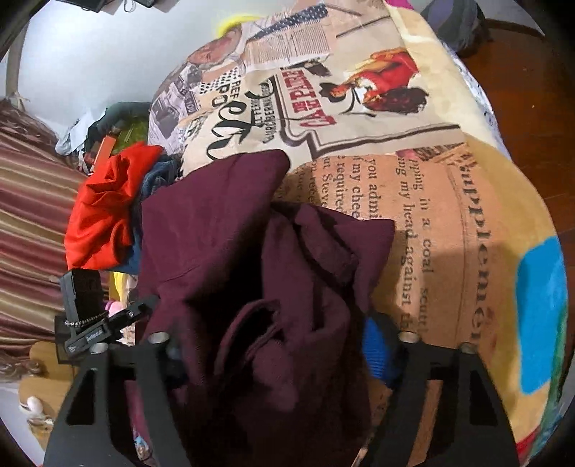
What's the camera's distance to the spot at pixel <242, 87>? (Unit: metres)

0.370 metres

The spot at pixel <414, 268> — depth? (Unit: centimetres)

10.8 centimetres

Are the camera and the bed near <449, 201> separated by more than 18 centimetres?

No

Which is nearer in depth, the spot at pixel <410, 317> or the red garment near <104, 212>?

The spot at pixel <410, 317>

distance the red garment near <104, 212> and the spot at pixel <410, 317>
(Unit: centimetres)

41.2 centimetres

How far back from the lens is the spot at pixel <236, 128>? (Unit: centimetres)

25.4 centimetres

